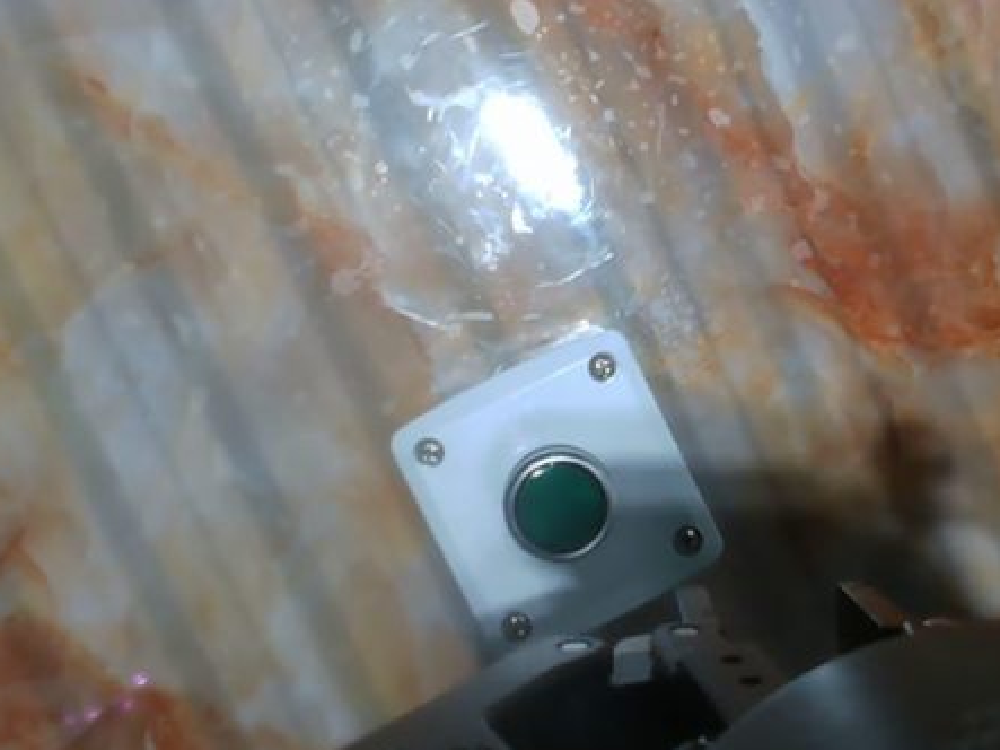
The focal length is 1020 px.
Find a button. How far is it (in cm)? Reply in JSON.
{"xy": [558, 504], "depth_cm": 26.5}
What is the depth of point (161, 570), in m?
0.342
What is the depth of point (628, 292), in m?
0.347
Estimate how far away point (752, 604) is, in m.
0.358
